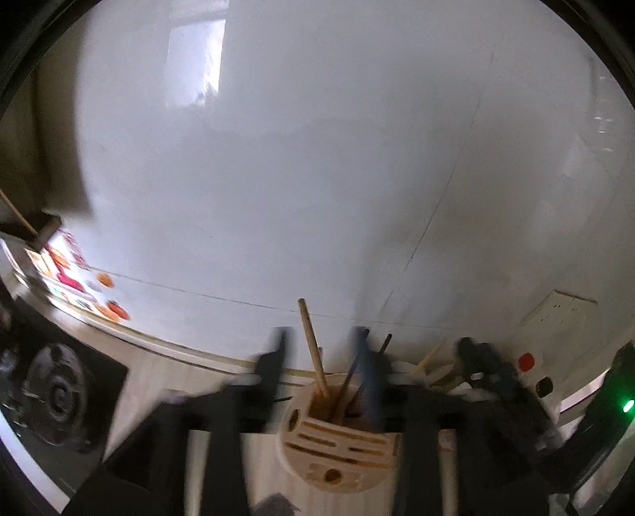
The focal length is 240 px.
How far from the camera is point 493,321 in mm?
311

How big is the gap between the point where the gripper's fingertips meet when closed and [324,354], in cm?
24.3

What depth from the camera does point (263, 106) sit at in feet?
0.459

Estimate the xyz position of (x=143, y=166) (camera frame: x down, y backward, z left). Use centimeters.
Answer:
(-9.4, -16.3, 16.1)

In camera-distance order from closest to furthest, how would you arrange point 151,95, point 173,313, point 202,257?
point 151,95
point 202,257
point 173,313

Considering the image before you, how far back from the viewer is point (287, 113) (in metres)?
0.144

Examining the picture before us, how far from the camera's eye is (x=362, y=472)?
177 millimetres

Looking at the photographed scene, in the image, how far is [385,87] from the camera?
0.422 feet

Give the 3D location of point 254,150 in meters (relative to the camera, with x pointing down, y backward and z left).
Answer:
(-0.090, -0.164, 0.050)

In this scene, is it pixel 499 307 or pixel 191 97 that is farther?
pixel 499 307

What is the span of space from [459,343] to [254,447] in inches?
13.80

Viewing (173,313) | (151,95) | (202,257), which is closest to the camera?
(151,95)

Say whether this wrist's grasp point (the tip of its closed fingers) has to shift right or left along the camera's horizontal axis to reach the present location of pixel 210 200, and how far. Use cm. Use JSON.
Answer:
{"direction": "left", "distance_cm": 9.4}

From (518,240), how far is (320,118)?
244mm

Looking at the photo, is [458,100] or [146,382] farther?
[146,382]

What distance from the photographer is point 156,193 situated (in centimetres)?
18.2

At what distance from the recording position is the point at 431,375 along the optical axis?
0.357 metres

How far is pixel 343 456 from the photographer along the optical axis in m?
0.190

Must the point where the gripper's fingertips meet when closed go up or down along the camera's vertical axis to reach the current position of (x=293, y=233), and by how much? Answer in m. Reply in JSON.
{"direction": "up", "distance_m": 0.067}

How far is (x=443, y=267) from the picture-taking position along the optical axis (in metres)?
0.238

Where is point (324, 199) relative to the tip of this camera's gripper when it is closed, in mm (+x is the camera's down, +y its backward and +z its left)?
(-92, -60, -4)

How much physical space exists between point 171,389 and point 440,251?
479 millimetres

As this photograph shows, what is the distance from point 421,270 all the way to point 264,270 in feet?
0.536

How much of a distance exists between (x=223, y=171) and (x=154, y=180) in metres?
0.072

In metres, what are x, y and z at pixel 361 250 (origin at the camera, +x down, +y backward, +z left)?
(-0.018, -0.224, -0.038)

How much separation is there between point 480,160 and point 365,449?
0.967 ft
